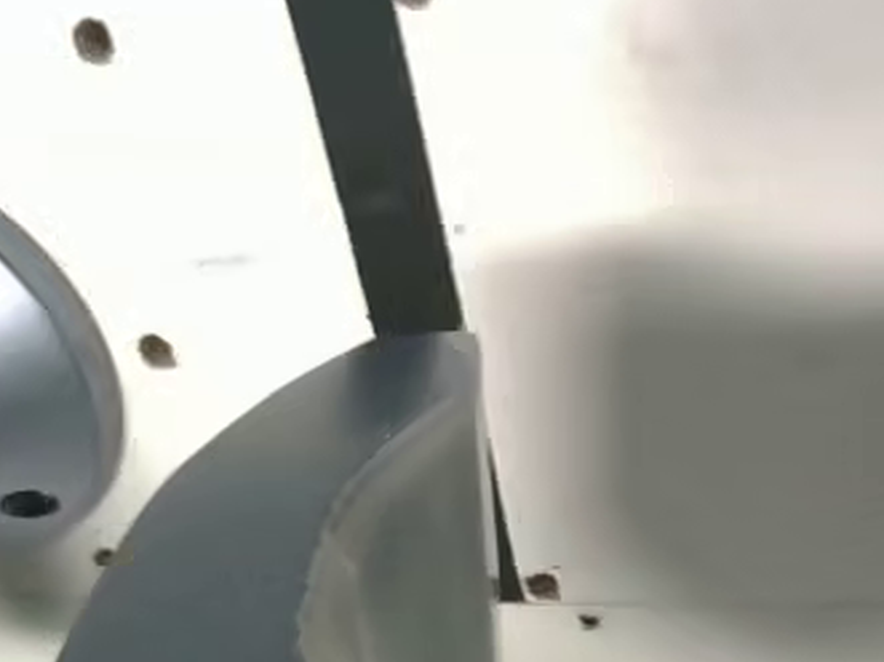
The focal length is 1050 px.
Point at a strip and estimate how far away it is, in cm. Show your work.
Position in the image: (372, 134)
Endpoints: (324, 146), (418, 125)
Size in the image = √((418 − 324)² + (146 − 125)²) = 96 px
Physical size ≈ 1.9 cm
Depth = focal length × physical size / size in the image = 1050 × 1.9 / 96 = 20.8 cm
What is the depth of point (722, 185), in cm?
18.7
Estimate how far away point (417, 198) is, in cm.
20.0
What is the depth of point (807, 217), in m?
0.186
